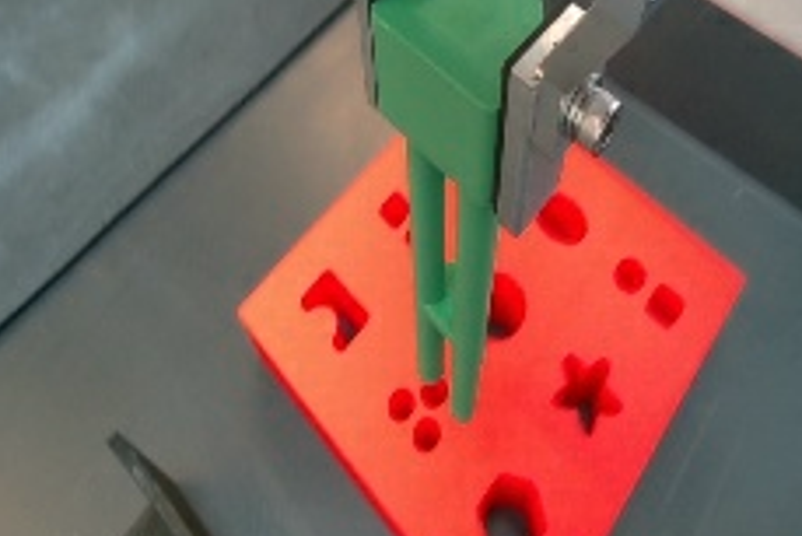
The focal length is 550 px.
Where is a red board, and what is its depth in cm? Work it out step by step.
Position in the image: (604, 317)
Opposite edges: (375, 500), (657, 203)
Span in the image = √((657 − 375)² + (500 − 203)²) = 410 px
True span ≈ 23.0 cm
Distance from the camera = focal length × true span / span in the image = 550 × 23.0 / 410 = 30.9 cm
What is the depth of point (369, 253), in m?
0.36
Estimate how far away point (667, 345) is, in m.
0.32
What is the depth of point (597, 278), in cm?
34.2
